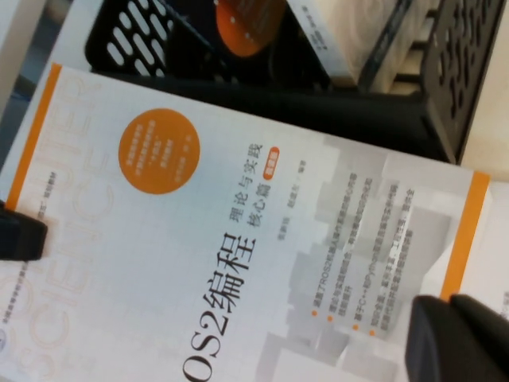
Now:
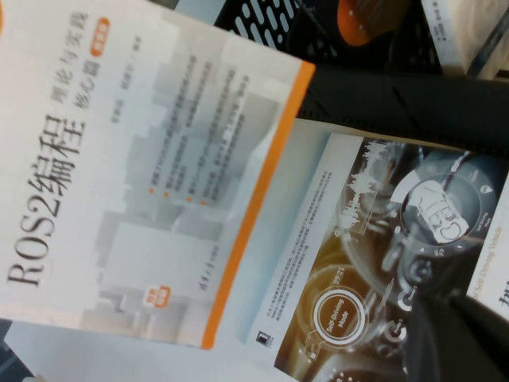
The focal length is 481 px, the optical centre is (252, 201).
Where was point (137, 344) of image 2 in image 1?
out of view
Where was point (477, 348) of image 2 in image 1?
on the gripper
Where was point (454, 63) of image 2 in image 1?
[342, 73]
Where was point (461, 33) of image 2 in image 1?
[343, 39]
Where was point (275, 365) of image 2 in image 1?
out of view
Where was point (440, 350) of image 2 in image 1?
on the gripper
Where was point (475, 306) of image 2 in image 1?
on the gripper
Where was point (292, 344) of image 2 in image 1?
out of view
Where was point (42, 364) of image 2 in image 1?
out of view
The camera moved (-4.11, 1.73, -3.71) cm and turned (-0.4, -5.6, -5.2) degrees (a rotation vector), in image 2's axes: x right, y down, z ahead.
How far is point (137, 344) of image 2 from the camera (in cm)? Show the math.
Same point in image 1: out of view, so can't triangulate
Depth by eye: about 44.2 cm
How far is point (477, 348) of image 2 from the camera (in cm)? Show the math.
Same point in image 1: it moves with the camera, so can't triangulate
Depth by eye: about 8.9 cm
